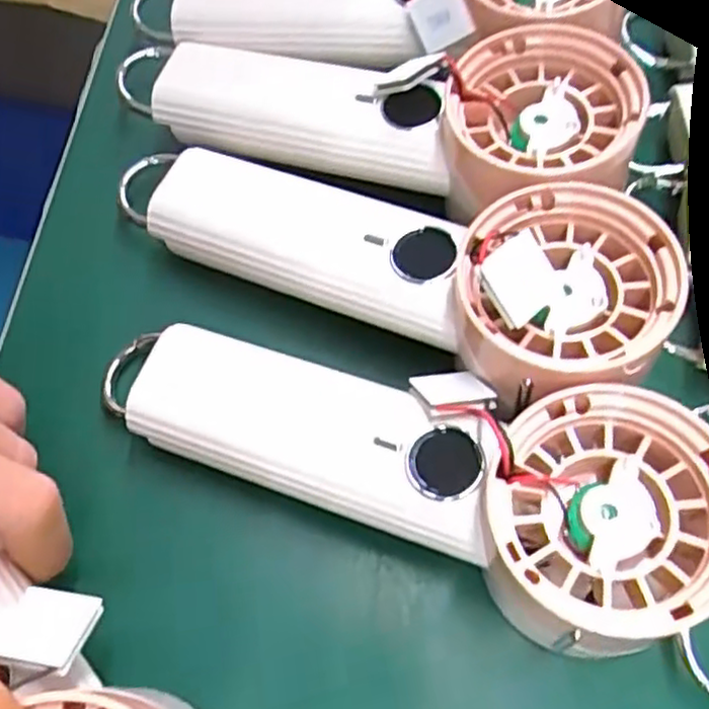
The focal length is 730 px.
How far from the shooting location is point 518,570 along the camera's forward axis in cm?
17.7

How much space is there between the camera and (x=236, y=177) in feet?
0.859

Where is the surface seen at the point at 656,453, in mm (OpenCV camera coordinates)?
(81, 26, 196)

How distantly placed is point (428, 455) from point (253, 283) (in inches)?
3.79

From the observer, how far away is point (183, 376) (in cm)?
23.2

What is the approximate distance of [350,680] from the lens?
0.750ft

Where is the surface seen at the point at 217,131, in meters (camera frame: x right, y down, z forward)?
(-0.052, -0.084, 0.276)

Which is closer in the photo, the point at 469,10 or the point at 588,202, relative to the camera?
the point at 588,202

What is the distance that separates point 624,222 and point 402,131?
0.084 m

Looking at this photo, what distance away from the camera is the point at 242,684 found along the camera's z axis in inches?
8.97

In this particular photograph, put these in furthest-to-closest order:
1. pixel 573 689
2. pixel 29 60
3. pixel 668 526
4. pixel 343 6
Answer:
pixel 29 60 > pixel 343 6 > pixel 573 689 > pixel 668 526

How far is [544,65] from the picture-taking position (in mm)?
255

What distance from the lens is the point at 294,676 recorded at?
8.99 inches

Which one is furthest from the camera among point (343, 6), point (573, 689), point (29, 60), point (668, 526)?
point (29, 60)

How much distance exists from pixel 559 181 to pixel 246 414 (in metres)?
0.119

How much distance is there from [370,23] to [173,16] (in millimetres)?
84

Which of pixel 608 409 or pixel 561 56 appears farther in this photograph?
pixel 561 56

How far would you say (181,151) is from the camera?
274 mm

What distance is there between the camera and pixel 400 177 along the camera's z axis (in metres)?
0.267

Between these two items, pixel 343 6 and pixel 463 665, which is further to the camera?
pixel 343 6

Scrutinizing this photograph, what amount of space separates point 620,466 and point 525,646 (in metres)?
0.069

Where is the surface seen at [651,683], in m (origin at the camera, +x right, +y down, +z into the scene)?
(0.088, 0.097, 0.216)

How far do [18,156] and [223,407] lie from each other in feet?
3.061
